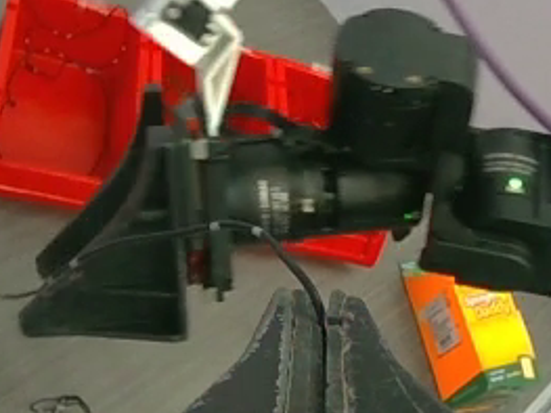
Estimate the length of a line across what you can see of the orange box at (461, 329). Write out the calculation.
True size ≈ 9.4 cm
Edges: (424, 341), (518, 312)
Size in pixels = √((518 - 424)² + (341 - 312)²) = 98 px
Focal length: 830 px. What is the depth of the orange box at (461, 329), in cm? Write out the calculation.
Depth = focal length × true size / size in pixels = 830 × 9.4 / 98 = 79.6 cm
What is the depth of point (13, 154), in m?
0.679
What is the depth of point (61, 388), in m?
0.604
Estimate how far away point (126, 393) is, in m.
0.627
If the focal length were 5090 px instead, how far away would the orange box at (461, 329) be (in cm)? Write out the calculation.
Depth = focal length × true size / size in pixels = 5090 × 9.4 / 98 = 488.2 cm
